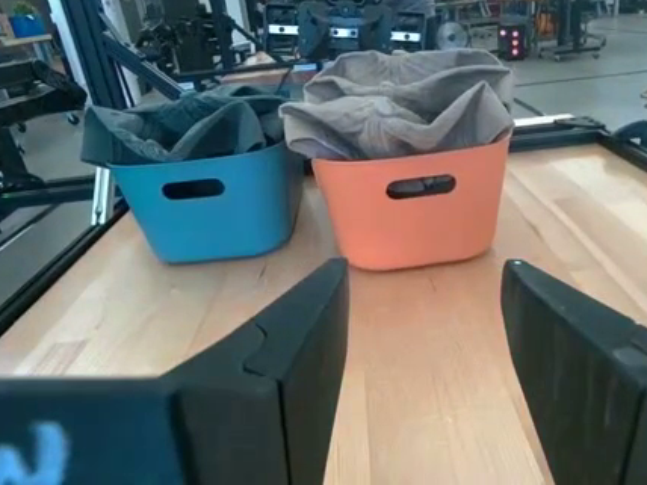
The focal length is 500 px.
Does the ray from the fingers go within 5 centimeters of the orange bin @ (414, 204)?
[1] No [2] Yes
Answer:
[1]
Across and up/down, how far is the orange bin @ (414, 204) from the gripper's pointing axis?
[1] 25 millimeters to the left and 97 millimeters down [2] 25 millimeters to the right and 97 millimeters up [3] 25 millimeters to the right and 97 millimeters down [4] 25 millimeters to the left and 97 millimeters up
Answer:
[3]
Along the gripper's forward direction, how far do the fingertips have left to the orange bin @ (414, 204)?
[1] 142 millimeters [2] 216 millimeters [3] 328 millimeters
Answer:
[3]
